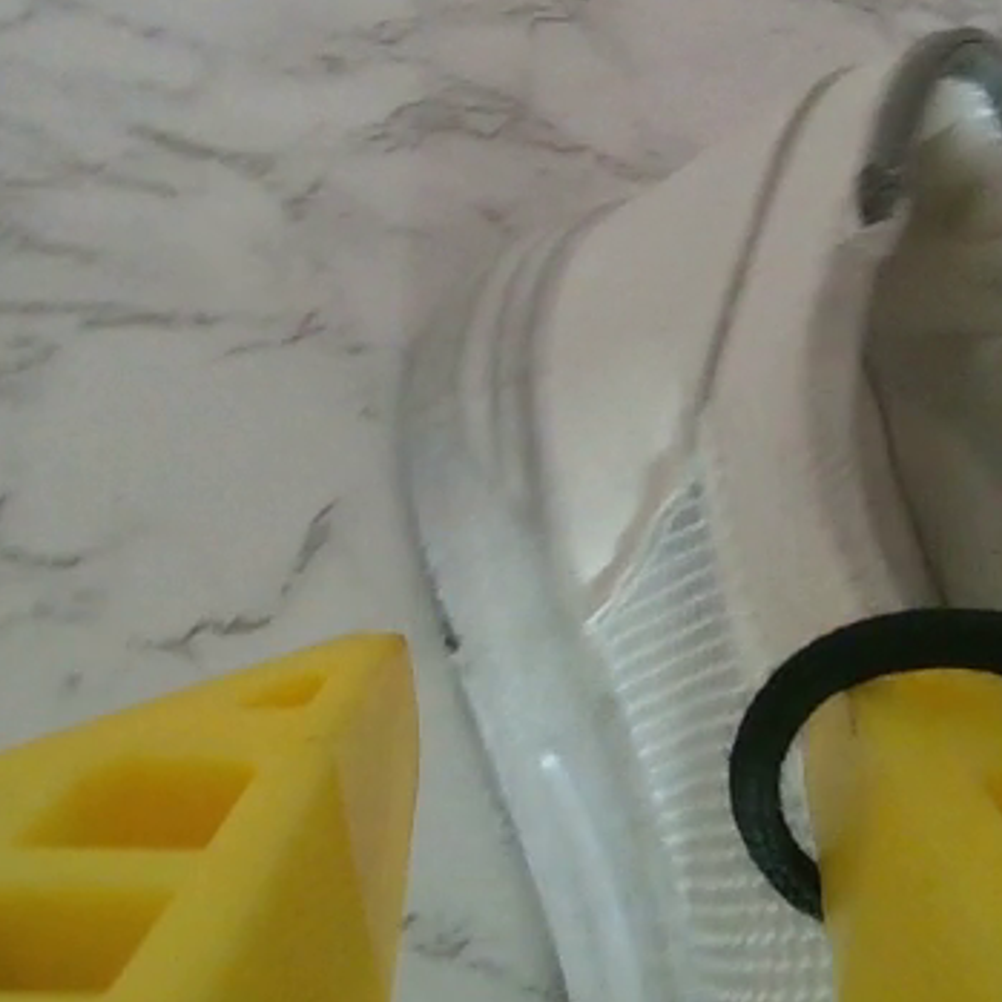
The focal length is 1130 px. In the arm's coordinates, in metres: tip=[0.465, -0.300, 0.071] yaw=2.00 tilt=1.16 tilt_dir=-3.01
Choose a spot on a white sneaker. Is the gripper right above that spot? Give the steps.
White sneaker: at (770, 403)
Spot straight below the gripper: (348, 789)
Error right in the image ≈ 0.012 m
Error up in the image ≈ 0.028 m
Image right, in the arm's axes = (cos(yaw), sin(yaw)) = (cos(2.00), sin(2.00)) = (-0.416, 0.909)
Image up, in the arm's axes = (-sin(yaw), cos(yaw)) = (-0.909, -0.416)
Move = error right × image right + error up × image up = 0.012 × (-0.416, 0.909) + 0.028 × (-0.909, -0.416) = (-0.030, -0.001) m
Goal = tip + move = (0.465, -0.300) + (-0.030, -0.001) = (0.435, -0.301) m
Distance to move = √((-0.030)² + (-0.001)²) = 0.030 m
Lined up (within 0.02 m)? 0.030 ≥ 0.02, so no
